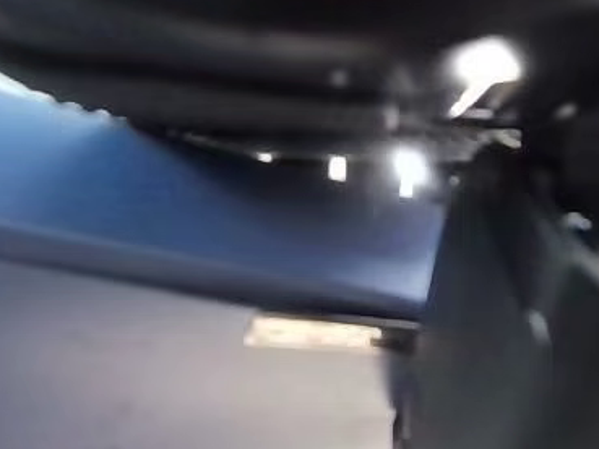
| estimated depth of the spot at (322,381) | 8.2 cm |
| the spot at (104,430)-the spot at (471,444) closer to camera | The spot at (471,444) |
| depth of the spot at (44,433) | 8.3 cm |
